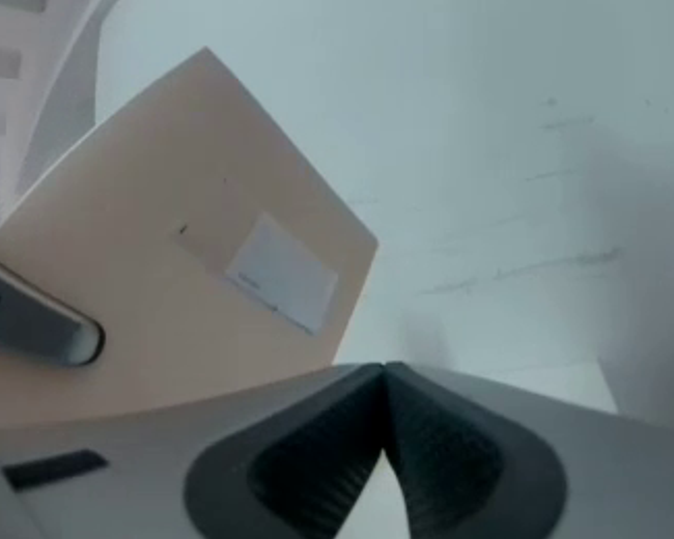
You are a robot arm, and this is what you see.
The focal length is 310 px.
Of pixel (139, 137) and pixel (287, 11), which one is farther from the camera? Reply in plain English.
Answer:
Given pixel (287, 11) and pixel (139, 137), the farther one from the lens is pixel (287, 11).
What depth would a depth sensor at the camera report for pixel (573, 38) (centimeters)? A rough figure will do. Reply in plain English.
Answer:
The distance between the camera and pixel (573, 38) comes out to 26 centimeters.
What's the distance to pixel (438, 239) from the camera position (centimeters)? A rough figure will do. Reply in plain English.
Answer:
In this image, the depth of pixel (438, 239) is roughly 41 centimeters.
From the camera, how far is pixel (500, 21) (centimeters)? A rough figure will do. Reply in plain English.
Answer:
The depth of pixel (500, 21) is 30 centimeters.
